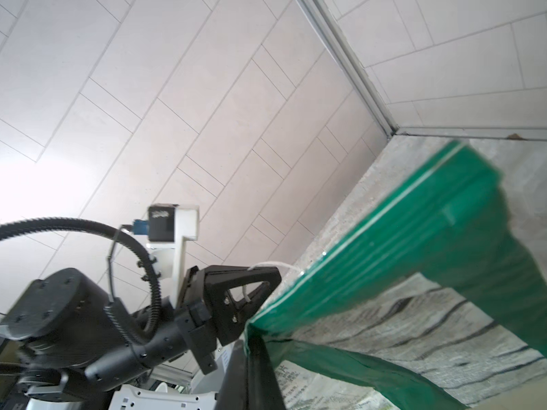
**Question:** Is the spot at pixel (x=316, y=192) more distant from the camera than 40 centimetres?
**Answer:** Yes

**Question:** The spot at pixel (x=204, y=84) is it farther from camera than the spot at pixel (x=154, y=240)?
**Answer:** Yes

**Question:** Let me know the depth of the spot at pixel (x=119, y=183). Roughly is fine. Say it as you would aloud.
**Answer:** Fifty-four centimetres

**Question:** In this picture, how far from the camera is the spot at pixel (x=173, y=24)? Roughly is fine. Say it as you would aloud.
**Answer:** Fifty-one centimetres

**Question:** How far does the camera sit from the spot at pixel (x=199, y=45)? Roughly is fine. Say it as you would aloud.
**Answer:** Fifty-three centimetres

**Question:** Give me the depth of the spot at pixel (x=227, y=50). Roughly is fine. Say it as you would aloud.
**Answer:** Fifty-six centimetres

